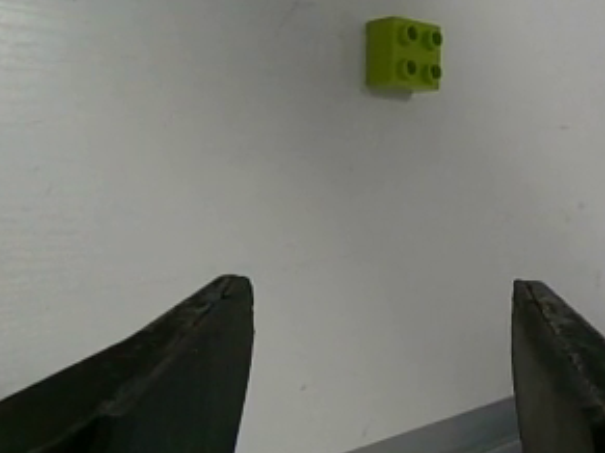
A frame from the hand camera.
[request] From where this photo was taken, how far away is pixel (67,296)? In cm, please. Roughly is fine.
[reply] Approximately 31 centimetres.
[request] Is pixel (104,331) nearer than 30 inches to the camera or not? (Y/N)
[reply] Y.
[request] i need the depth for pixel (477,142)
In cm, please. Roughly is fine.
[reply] It's 44 centimetres away.
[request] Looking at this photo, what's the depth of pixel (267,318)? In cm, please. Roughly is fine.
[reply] 36 centimetres, roughly.
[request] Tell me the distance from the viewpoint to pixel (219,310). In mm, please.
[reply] 128 millimetres or so.
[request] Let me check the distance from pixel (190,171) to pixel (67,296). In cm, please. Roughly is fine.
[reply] 7 centimetres or so.
